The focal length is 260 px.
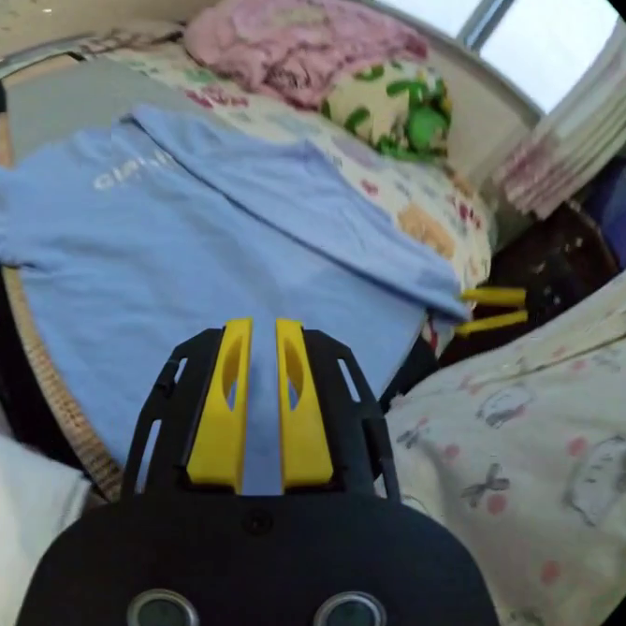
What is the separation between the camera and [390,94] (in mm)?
735

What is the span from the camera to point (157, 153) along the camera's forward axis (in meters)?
0.380

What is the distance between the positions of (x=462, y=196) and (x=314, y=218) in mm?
991

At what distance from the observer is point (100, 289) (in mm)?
246

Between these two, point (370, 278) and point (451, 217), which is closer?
point (370, 278)

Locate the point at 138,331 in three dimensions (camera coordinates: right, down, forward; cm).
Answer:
(-19.3, 2.1, 25.0)

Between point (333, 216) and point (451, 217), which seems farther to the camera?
point (451, 217)

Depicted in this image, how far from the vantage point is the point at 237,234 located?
1.203 feet

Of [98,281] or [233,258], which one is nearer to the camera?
[98,281]

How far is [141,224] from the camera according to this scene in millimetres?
305

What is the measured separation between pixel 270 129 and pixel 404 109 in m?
0.554

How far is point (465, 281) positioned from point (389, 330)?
399 millimetres

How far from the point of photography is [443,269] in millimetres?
586

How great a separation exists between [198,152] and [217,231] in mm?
221

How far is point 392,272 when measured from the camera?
0.486m

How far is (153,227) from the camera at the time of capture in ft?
1.022

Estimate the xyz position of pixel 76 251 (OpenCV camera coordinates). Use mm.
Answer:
(-306, -85, 246)

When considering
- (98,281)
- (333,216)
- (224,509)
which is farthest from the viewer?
(333,216)

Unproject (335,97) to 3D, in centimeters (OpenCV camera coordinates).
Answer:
(11.8, -77.4, 77.1)

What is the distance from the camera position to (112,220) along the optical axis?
287 mm

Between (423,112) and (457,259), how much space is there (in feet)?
2.535

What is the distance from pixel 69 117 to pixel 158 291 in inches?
24.53

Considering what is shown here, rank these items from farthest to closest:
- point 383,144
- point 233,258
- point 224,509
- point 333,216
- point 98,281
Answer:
point 383,144, point 333,216, point 233,258, point 98,281, point 224,509
